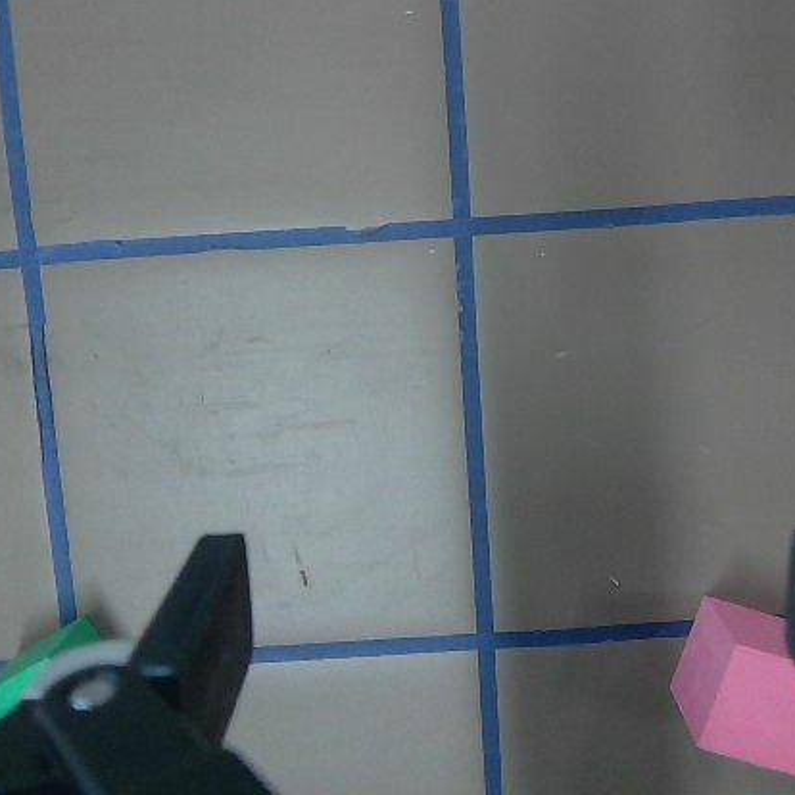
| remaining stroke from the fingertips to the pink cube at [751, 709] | 26 cm |
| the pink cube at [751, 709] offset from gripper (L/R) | right 13 cm |
